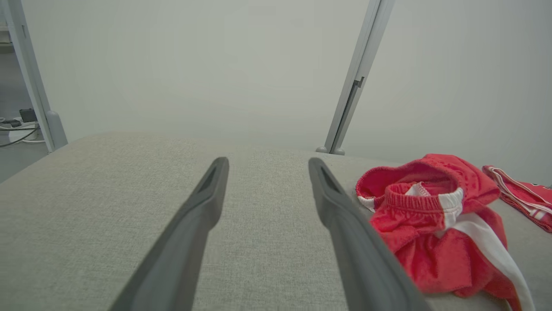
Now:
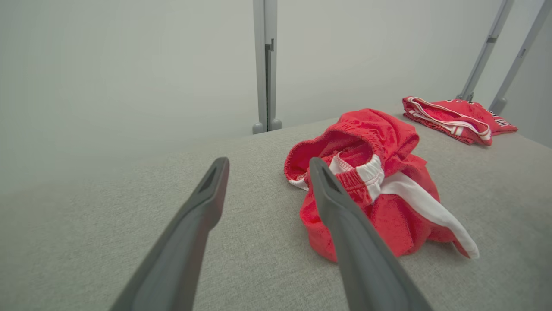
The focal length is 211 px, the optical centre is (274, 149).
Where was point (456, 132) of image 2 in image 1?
[536, 215]
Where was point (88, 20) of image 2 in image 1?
[226, 27]
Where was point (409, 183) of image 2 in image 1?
[482, 226]
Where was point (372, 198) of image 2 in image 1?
[446, 226]
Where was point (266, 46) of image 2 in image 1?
[355, 81]
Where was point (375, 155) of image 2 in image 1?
[460, 188]
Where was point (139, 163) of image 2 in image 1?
[230, 143]
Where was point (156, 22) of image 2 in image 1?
[274, 41]
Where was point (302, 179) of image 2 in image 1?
[371, 199]
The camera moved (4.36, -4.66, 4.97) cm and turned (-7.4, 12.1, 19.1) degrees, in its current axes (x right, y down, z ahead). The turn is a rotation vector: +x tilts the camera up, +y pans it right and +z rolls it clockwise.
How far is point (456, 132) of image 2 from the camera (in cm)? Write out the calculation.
Match in image 1: (536, 215)
Lens distortion: too large to triangulate
Depth by eye ≈ 39.5 cm
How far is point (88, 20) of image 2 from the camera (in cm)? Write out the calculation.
Match in image 1: (226, 27)
Lens distortion: too large to triangulate
Depth by eye ≈ 44.3 cm
